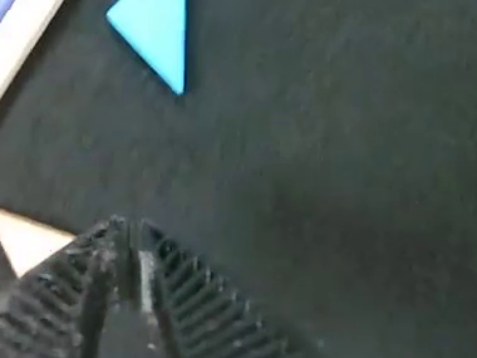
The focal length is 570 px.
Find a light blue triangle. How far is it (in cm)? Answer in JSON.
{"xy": [161, 13], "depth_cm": 18.0}
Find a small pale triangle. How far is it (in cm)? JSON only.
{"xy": [28, 239], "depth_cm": 18.4}
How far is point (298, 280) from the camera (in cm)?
19.7
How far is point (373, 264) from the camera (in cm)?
20.0
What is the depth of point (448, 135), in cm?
20.0
